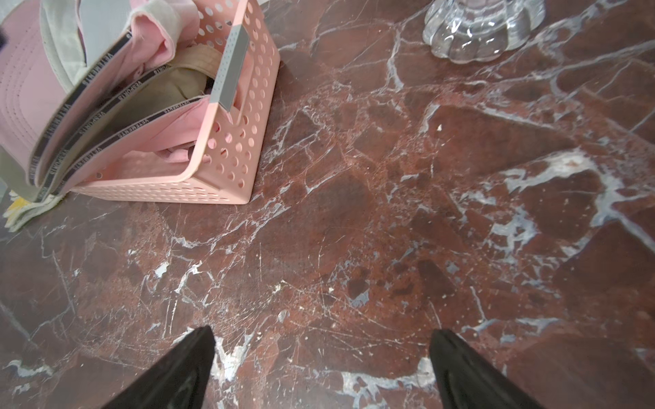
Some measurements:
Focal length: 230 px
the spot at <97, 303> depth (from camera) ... 0.293 m.
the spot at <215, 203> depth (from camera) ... 0.260 m.
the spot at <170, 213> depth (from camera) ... 0.293 m.
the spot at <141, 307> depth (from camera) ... 0.264 m.
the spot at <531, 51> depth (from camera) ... 0.191 m.
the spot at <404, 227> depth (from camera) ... 0.187 m.
